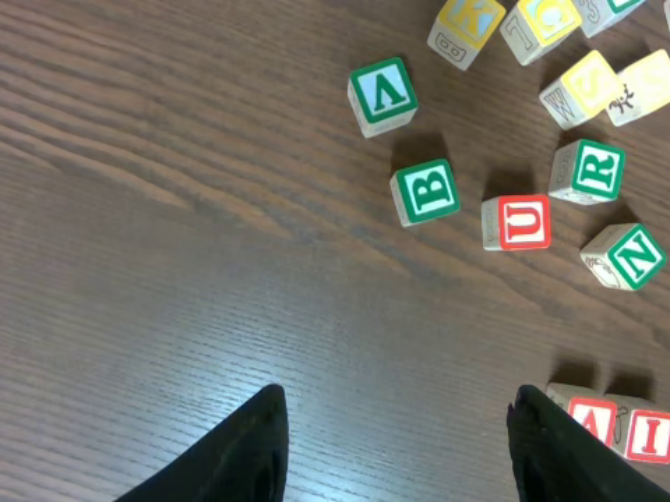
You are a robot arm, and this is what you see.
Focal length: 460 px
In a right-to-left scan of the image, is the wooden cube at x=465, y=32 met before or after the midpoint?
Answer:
Before.
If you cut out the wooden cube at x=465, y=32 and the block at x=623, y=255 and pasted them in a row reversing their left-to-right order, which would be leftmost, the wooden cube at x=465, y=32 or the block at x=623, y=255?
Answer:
The block.
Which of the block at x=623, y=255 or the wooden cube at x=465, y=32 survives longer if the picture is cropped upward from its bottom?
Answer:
The wooden cube.
